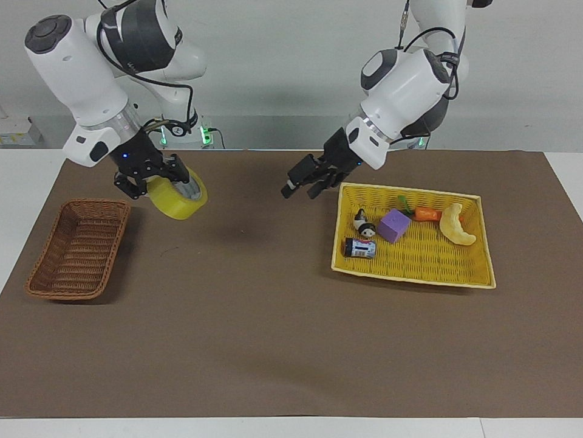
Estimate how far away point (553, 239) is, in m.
1.05
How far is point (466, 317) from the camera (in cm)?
91.0
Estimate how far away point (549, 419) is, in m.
0.79
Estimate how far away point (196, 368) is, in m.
0.83
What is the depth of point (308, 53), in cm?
164.2
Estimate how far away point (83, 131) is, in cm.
56.0
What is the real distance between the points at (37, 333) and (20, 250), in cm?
26.0
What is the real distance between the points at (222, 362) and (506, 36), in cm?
172.6
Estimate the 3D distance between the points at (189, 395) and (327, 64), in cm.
144.8
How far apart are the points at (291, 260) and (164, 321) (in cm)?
34.9
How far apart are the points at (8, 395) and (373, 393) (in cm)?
78.3
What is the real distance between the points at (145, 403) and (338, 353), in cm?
43.3
